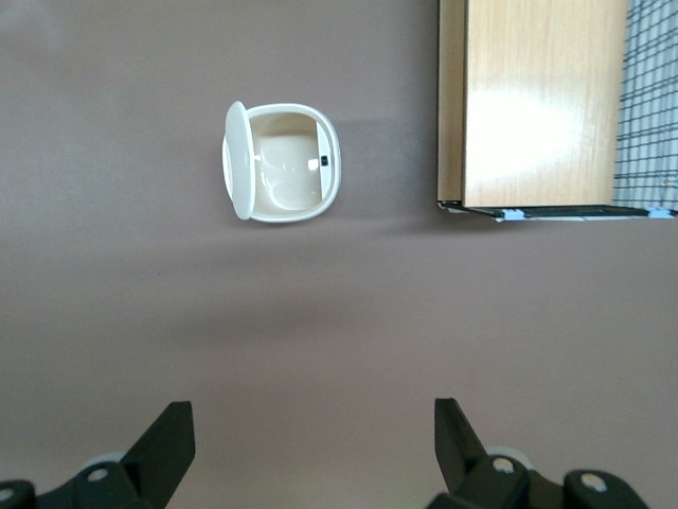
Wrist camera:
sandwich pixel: Sandwich not visible
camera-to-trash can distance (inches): 23.0
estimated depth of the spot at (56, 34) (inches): 22.5
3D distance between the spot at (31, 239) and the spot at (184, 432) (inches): 25.7
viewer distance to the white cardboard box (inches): White cardboard box not found
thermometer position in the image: Not visible
